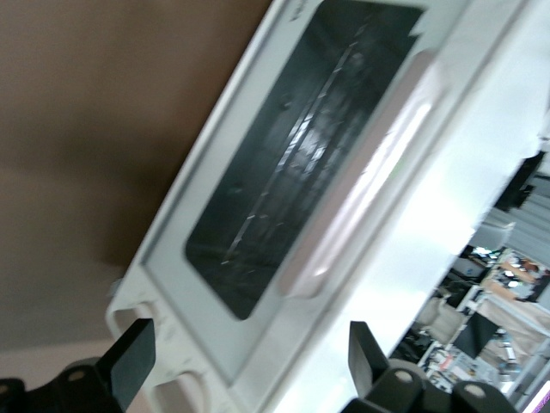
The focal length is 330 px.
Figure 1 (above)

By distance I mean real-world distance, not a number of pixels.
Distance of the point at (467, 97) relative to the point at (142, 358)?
Roughly 18.7 centimeters

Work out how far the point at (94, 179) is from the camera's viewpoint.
Roughly 26.3 centimeters

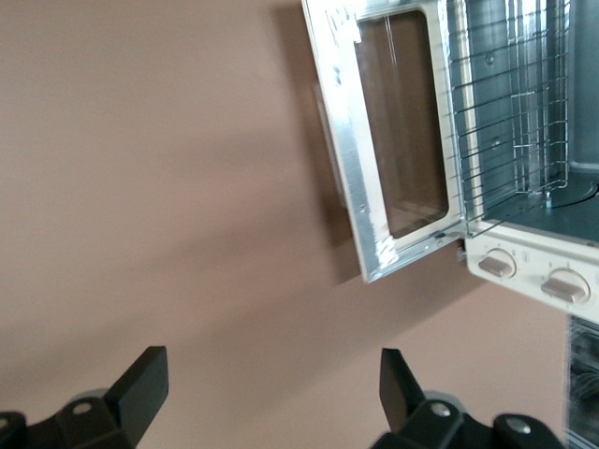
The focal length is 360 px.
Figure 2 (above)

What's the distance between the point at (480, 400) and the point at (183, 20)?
Roughly 68.8 centimeters

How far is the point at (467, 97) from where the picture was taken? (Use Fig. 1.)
Roughly 16.4 centimeters

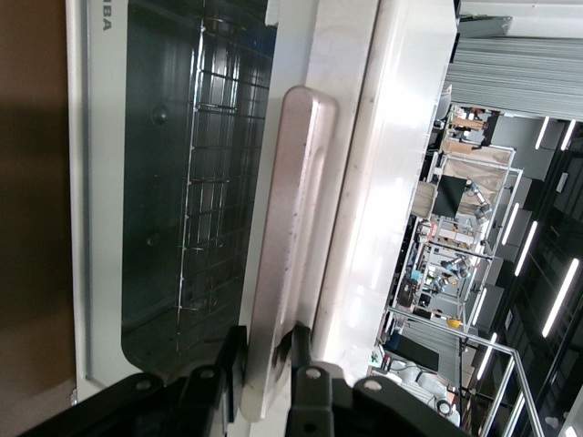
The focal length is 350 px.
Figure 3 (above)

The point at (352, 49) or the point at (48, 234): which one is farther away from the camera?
The point at (48, 234)

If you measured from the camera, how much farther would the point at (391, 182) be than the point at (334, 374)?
Roughly 7.8 centimeters

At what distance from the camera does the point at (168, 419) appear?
Roughly 8.1 centimeters

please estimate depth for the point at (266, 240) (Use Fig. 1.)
Roughly 24.6 centimeters

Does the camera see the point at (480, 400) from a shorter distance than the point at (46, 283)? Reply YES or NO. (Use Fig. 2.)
NO

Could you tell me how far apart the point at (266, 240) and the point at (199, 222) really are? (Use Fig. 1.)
Roughly 5.8 centimeters

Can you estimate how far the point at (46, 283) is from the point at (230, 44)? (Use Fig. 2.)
Roughly 25.8 centimeters

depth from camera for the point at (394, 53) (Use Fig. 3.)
Roughly 12.8 centimeters

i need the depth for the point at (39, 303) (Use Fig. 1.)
Roughly 28.2 centimeters

